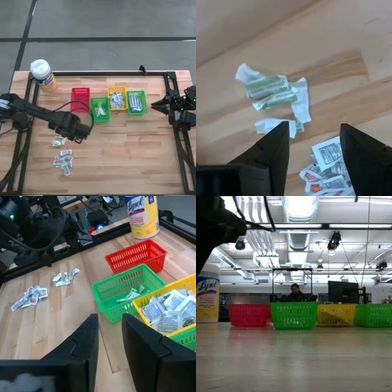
[INFO] the greenish sachets located at (270, 93) lateral side relative to the gripper: left
[INFO] the greenish sachets located at (270, 93) ahead of fingertips along the gripper's axis: 10.5 centimetres
